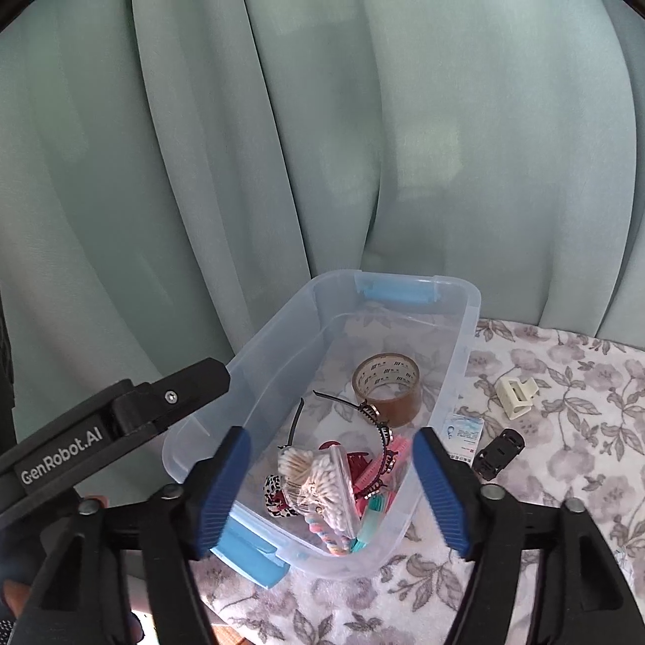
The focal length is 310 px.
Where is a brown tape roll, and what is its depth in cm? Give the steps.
Position in the image: (387, 390)
Edges: (365, 360), (418, 412)
Size in the image = √((418 - 365)² + (412 - 360)²) = 74 px
Real size ≈ 9.7 cm
Depth = focal length · real size / size in the image = 310 · 9.7 / 74 = 40.6 cm
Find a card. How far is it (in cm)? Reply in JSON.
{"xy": [464, 437], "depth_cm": 31.1}
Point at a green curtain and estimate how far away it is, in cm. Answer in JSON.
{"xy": [323, 148], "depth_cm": 33.5}
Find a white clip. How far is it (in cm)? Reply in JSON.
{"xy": [516, 394], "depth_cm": 34.5}
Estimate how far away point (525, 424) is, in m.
0.318
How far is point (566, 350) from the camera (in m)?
0.374
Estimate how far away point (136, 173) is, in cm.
26.5
